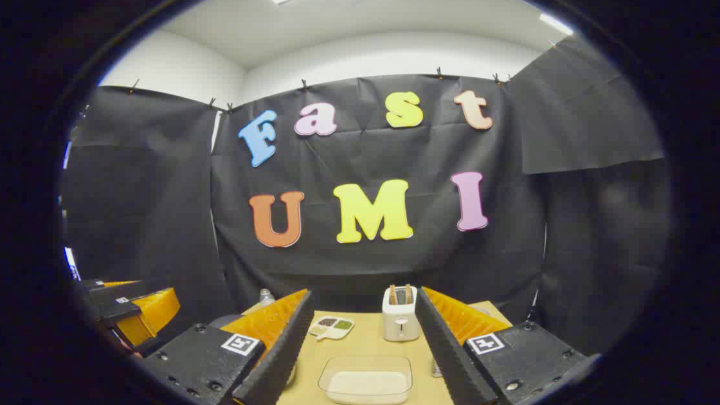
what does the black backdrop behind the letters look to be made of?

Fabric or similar sheeting

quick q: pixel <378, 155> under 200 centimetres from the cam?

yes

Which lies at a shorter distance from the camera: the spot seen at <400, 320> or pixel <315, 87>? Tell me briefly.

Closer: the spot seen at <400, 320>

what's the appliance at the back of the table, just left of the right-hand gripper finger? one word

Toaster

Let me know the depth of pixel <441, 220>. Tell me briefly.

Close to 91.0 centimetres.

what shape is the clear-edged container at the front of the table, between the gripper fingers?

It's roughly rectangular with rounded corners.

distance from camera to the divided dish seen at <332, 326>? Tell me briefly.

Approximately 66.0 centimetres.

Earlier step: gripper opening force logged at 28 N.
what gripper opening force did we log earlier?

The logged gripper opening force was 28 N.

